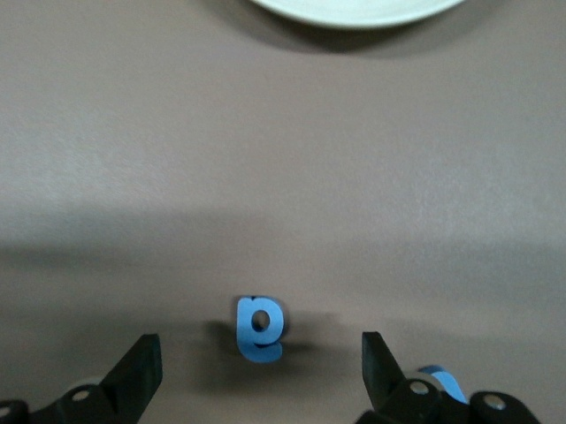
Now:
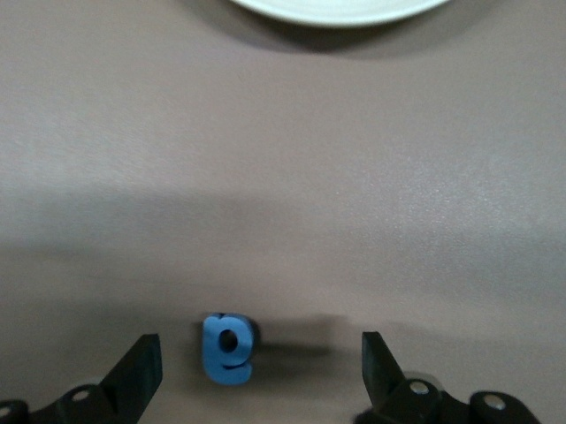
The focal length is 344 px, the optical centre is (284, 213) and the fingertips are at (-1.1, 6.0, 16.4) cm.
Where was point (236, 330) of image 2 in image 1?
[269, 310]
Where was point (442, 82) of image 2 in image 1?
[451, 80]
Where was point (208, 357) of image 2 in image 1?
[241, 335]
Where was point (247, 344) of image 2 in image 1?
[279, 323]
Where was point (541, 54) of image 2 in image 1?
[540, 52]
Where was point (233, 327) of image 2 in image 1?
[265, 307]
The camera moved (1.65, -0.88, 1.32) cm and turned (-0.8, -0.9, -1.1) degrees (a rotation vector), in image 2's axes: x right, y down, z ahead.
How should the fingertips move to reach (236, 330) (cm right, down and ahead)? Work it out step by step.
Match in image 1: (269, 310)
Lens distortion: small
Corrected for the turn = (269, 310) rotated by (0.8, 0.9, 1.1) degrees = (273, 305)
Parallax in x = 273 - 236 = 37 px
Pixels from centre = 273 - 284 = -11 px
Depth = (focal length × move right - pixels from centre × move ahead) / parallax = (344 × 1.65 - (-11) × 1.32) / 37 = (567.6 - (-14.52)) / 37 = 582.12 / 37 = 15.7 cm
Right of the camera = (x - centre x) × depth / focal length = (236 - 284) × 15.7 / 344 = -2.2 cm
Down from the camera = (y - centre y) × depth / focal length = (330 - 213) × 15.7 / 344 = 5.3 cm
Offset = (right, down, depth) - fingertips = (-2.2, 5.3, 15.7) - (-1.1, 6.0, 16.4) = (-1.1, -0.7, -0.7) cm
Would the fingertips close on that exact spot? yes
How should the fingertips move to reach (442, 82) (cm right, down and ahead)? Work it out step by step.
Match in image 1: (451, 80)
Lens distortion: small
Corrected for the turn = (451, 80) rotated by (0.8, 0.9, 1.1) degrees = (461, 77)
Parallax in x = 461 - 442 = 19 px
Pixels from centre = 461 - 284 = 177 px
Depth = (focal length × move right - pixels from centre × move ahead) / parallax = (344 × 1.65 - 177 × 1.32) / 19 = (567.6 - 233.64) / 19 = 333.96 / 19 = 17.6 cm
Right of the camera ≈ 8.2 cm
Down from the camera ≈ -6.8 cm
Offset = (right, down, depth) - fingertips = (8.2, -6.8, 17.6) - (-1.1, 6.0, 16.4) = (9.3, -12.8, 1.2) cm
Would the fingertips close on that exact spot? no
